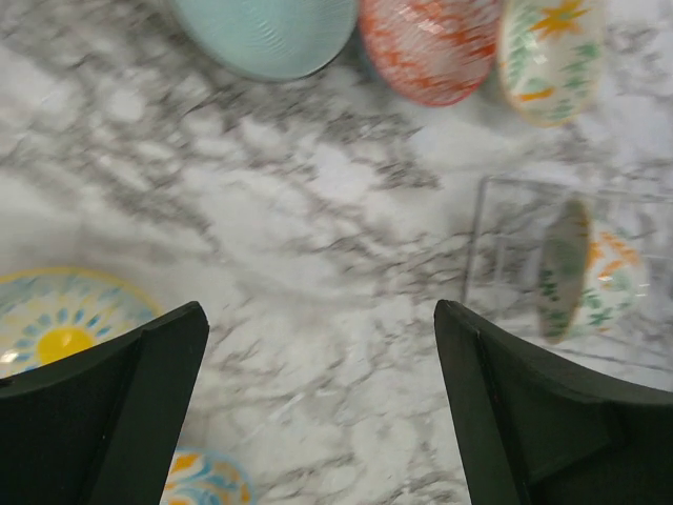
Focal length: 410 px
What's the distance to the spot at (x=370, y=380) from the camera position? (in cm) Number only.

37.8

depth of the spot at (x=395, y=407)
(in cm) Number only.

39.7

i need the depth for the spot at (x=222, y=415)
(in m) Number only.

0.320

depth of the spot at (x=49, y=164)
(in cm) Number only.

24.4

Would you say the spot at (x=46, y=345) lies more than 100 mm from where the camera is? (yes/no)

Yes

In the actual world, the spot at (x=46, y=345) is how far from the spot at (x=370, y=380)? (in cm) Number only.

25.1

